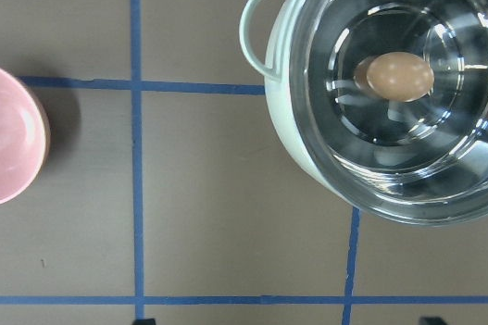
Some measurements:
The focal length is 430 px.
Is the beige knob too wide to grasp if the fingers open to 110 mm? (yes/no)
no
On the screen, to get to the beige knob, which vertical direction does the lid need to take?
up
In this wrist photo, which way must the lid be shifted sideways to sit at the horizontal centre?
left
